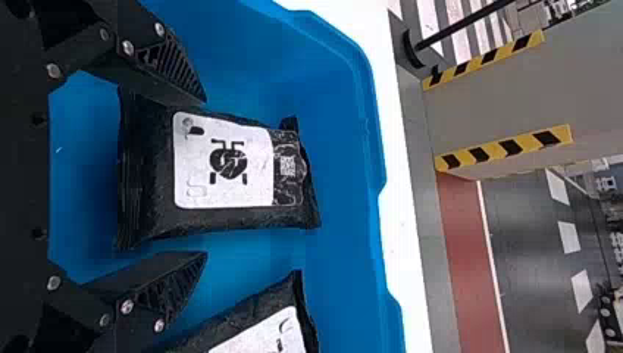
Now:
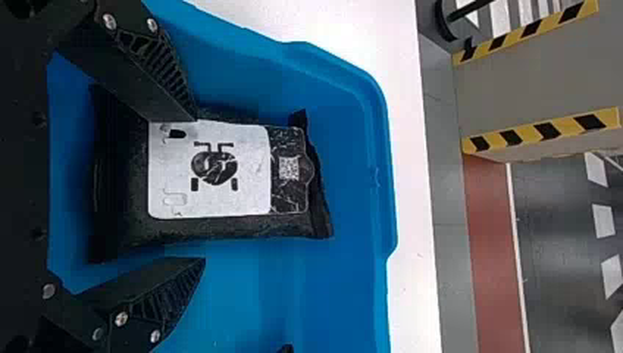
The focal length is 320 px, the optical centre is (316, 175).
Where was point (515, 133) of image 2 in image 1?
[482, 150]
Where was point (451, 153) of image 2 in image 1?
[427, 171]
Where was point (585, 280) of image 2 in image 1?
[558, 294]
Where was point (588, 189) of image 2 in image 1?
[553, 207]
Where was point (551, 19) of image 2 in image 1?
[506, 48]
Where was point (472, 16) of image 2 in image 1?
[436, 46]
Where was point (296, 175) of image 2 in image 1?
moved
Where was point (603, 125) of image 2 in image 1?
[558, 141]
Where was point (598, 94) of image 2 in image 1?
[551, 113]
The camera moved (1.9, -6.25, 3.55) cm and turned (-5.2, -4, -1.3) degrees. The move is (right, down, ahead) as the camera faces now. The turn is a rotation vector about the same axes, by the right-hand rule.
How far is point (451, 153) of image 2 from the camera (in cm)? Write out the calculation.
Match in image 1: (427, 171)
Lens distortion: small
Corrected for the turn = (427, 171) rotated by (5.2, 4, 1.3) degrees = (454, 144)
Parallax in y = 144 - 153 = -9 px, too small to triangulate
Estimated depth ≈ 207.3 cm
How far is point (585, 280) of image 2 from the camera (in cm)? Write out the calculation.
Match in image 1: (558, 294)
Lens distortion: small
Corrected for the turn = (558, 294) rotated by (5.2, 4, 1.3) degrees = (584, 273)
Parallax in y = 273 - 280 = -7 px, too small to triangulate
Estimated depth ≈ 420.8 cm
